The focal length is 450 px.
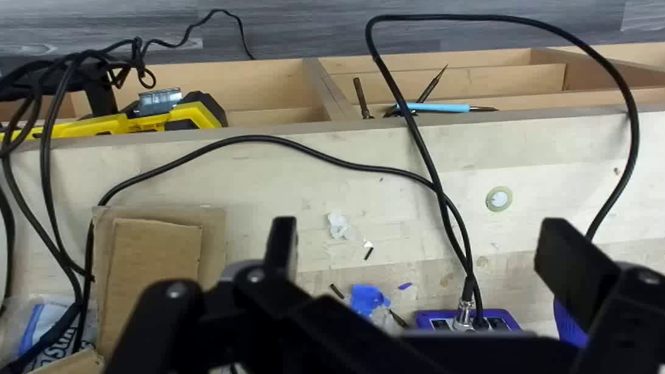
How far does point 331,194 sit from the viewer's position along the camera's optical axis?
15.97 inches

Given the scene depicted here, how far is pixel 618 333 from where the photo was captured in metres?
0.088

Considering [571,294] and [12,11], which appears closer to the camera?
[571,294]

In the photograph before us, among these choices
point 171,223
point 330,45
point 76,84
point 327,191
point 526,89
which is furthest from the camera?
point 330,45

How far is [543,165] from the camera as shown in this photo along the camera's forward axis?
42.0cm

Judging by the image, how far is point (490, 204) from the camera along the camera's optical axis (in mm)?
429

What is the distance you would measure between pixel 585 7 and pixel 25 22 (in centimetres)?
153.9

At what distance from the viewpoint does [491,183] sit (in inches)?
16.56

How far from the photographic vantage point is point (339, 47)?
1.265 m

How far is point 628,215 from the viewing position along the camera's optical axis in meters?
0.454

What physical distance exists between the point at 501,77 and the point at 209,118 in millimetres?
780

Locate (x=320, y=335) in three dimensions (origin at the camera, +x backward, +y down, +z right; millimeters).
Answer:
(-86, 29, -2)

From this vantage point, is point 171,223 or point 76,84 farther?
point 76,84

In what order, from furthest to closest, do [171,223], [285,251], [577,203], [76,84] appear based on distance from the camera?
[76,84] > [577,203] > [171,223] > [285,251]

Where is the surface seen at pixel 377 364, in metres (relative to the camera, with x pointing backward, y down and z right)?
(-0.078, 0.031, 0.008)

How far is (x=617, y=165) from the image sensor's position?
43.0 cm

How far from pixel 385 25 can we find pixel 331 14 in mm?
152

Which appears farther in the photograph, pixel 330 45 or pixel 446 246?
pixel 330 45

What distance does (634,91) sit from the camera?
2.413ft

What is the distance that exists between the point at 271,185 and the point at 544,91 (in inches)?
36.69

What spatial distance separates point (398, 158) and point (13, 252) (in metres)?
0.345

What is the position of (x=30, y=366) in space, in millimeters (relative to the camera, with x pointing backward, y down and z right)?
(-411, 165, -276)

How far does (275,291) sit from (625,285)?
0.289ft
